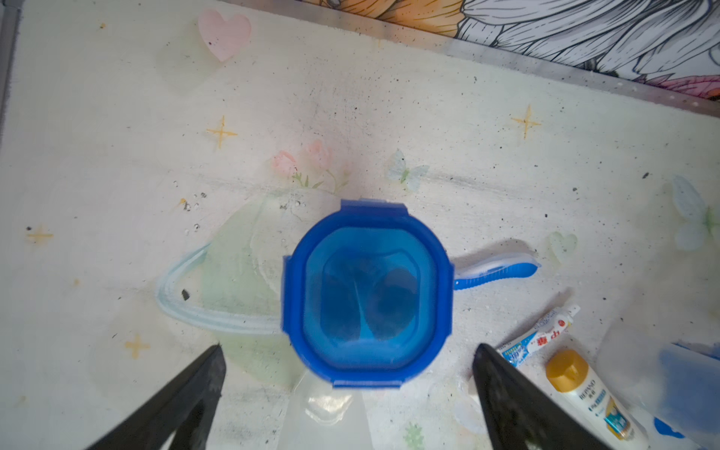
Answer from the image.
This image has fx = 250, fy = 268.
- TCP correction for the bottle located at (573, 378): Right 234 millimeters / down 174 millimeters
- the bottle located at (573, 378) distance along gripper axis: 103 millimeters
